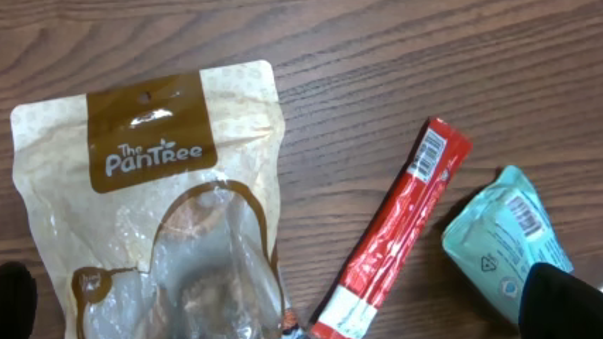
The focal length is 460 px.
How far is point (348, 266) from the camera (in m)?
0.286
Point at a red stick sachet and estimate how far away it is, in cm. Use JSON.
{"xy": [377, 259], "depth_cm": 28.7}
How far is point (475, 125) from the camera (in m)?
0.314
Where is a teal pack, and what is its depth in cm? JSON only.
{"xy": [500, 239], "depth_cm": 28.6}
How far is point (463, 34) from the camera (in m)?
0.318
